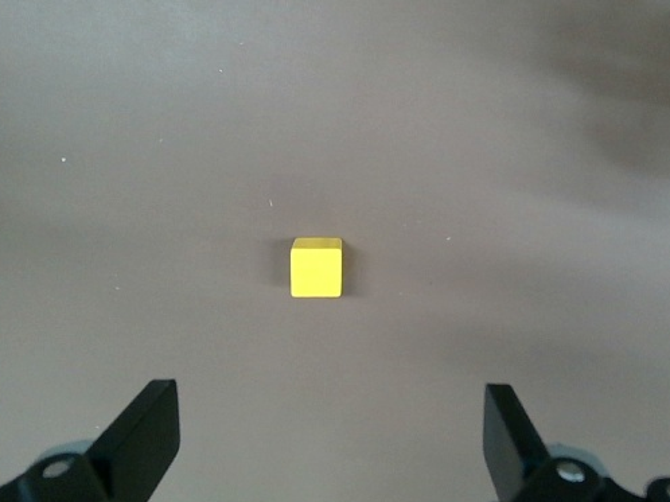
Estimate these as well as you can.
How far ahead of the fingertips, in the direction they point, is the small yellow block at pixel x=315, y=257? Estimated 0.35 m.
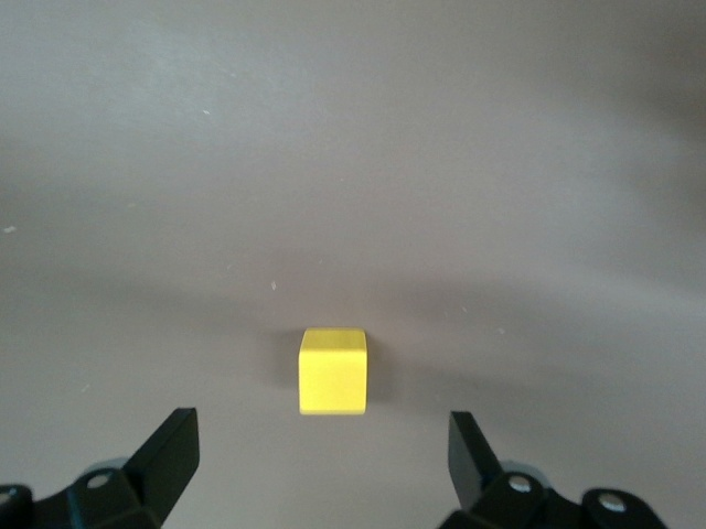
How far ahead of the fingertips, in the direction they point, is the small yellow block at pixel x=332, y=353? Estimated 0.14 m.
